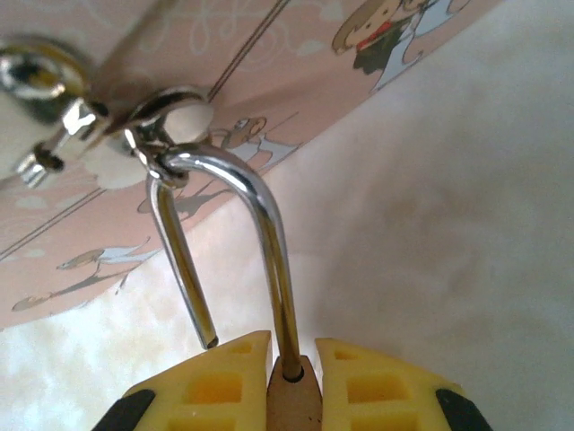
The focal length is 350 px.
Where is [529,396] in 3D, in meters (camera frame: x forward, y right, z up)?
(0.084, 0.058, -0.042)

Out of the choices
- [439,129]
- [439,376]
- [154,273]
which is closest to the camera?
[439,376]

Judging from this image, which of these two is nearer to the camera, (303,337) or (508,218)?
(508,218)

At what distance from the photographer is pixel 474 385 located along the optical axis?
0.290 feet

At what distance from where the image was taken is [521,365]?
84mm

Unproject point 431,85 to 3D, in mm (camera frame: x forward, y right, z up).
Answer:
(89, 37, 34)

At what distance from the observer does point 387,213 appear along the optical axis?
95mm

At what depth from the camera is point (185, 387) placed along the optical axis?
67mm

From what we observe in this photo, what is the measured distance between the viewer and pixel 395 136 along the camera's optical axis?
94 mm

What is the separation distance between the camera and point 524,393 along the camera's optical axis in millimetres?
84

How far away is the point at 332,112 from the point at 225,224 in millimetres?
49

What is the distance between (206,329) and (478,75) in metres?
0.091

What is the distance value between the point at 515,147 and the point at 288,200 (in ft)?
0.197

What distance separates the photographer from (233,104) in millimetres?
73

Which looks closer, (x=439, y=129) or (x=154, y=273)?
(x=439, y=129)

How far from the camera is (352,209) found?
9.9 cm

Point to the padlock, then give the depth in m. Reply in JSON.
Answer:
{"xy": [277, 269], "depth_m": 0.075}

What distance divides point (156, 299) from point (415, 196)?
0.319 ft
